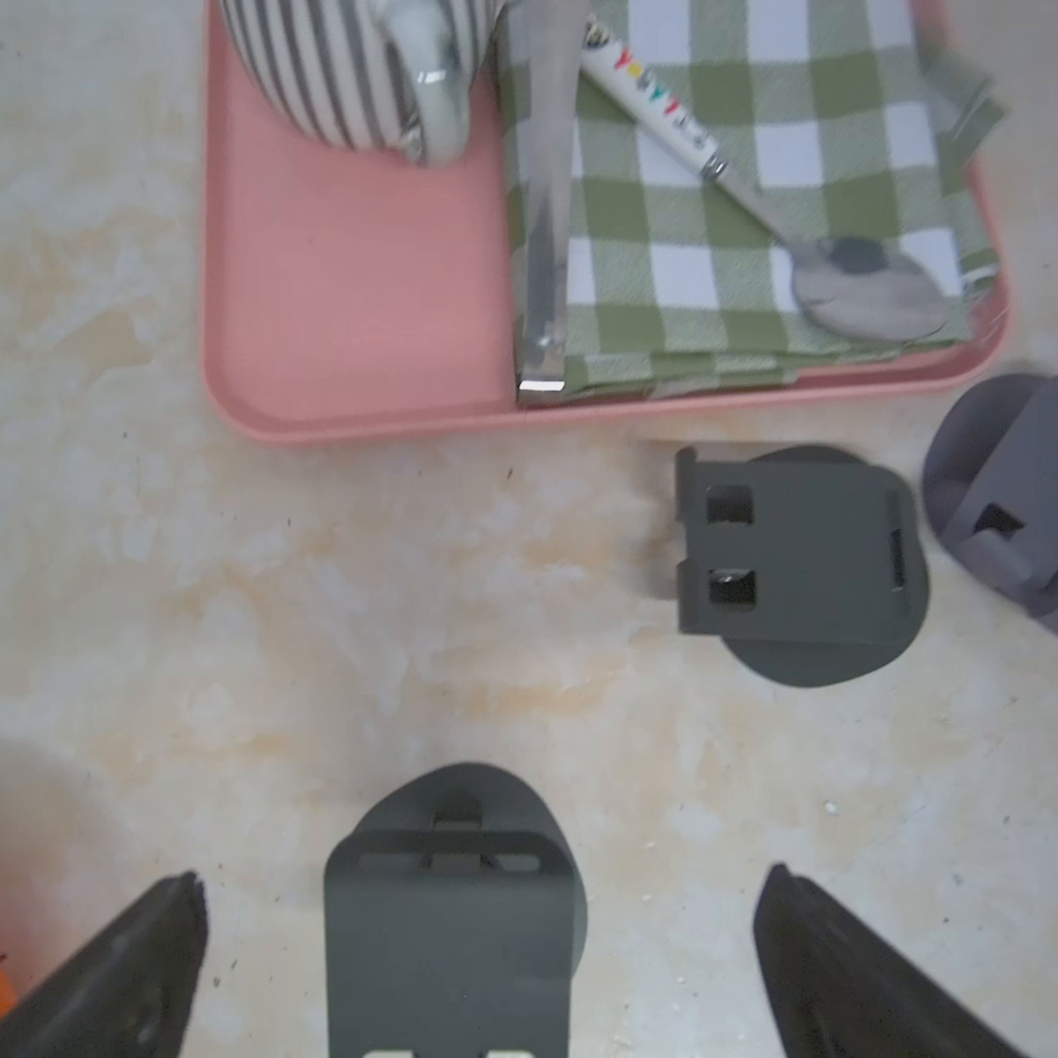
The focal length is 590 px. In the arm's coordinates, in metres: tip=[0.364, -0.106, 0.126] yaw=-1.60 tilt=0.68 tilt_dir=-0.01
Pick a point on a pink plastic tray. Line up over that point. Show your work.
Pink plastic tray: pixel (353, 299)
Where the gripper would land: (469, 789)
Offset right in the picture: about -0.045 m
Offset up in the picture: about 0.174 m
Picture right, in the arm's axes = (cos(yaw), sin(yaw)) = (cos(-1.60), sin(-1.60)) = (-0.029, -1.000)
Picture up, in the arm's axes = (-sin(yaw), cos(yaw)) = (1.000, -0.029)
Move = offset right * picture right + offset up * picture up = -0.045 * (-0.029, -1.000) + 0.174 * (1.000, -0.029) = (0.175, 0.040) m
Goal = tip + move = (0.364, -0.106) + (0.175, 0.040) = (0.539, -0.066) m
Distance to move = sqrt(0.175^2 + 0.040^2) = 0.180 m
Lined up to begin with (within 0.02 m)? 0.180 >= 0.02, so no
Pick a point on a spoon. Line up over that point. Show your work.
Spoon: pixel (865, 292)
Where the gripper would land: (469, 789)
Offset right in the picture: about 0.143 m
Offset up in the picture: about 0.162 m
Picture right, in the arm's axes = (cos(yaw), sin(yaw)) = (cos(-1.60), sin(-1.60)) = (-0.029, -1.000)
Picture up, in the arm's axes = (-sin(yaw), cos(yaw)) = (1.000, -0.029)
Move = offset right * picture right + offset up * picture up = 0.143 * (-0.029, -1.000) + 0.162 * (1.000, -0.029) = (0.158, -0.148) m
Goal = tip + move = (0.364, -0.106) + (0.158, -0.148) = (0.522, -0.254) m
Distance to move = sqrt(0.158^2 + (-0.148)^2) = 0.216 m
Lined up to begin with (within 0.02 m)? 0.216 >= 0.02, so no
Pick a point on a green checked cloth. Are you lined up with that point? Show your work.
Green checked cloth: pixel (812, 85)
Where the gripper would land: (469, 789)
Offset right in the picture: about 0.135 m
Offset up in the picture: about 0.249 m
Picture right, in the arm's axes = (cos(yaw), sin(yaw)) = (cos(-1.60), sin(-1.60)) = (-0.029, -1.000)
Picture up, in the arm's axes = (-sin(yaw), cos(yaw)) = (1.000, -0.029)
Move = offset right * picture right + offset up * picture up = 0.135 * (-0.029, -1.000) + 0.249 * (1.000, -0.029) = (0.245, -0.142) m
Goal = tip + move = (0.364, -0.106) + (0.245, -0.142) = (0.609, -0.248) m
Distance to move = sqrt(0.245^2 + (-0.142)^2) = 0.283 m
Lined up (within 0.02 m)? 0.283 >= 0.02, so no
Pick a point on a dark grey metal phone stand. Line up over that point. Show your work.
Dark grey metal phone stand: pixel (1054, 482)
Where the gripper would land: (469, 789)
Offset right in the picture: about 0.198 m
Offset up in the picture: about 0.096 m
Picture right, in the arm's axes = (cos(yaw), sin(yaw)) = (cos(-1.60), sin(-1.60)) = (-0.029, -1.000)
Picture up, in the arm's axes = (-sin(yaw), cos(yaw)) = (1.000, -0.029)
Move = offset right * picture right + offset up * picture up = 0.198 * (-0.029, -1.000) + 0.096 * (1.000, -0.029) = (0.090, -0.201) m
Goal = tip + move = (0.364, -0.106) + (0.090, -0.201) = (0.454, -0.307) m
Distance to move = sqrt(0.090^2 + (-0.201)^2) = 0.220 m
Lined up to begin with (within 0.02 m)? 0.220 >= 0.02, so no
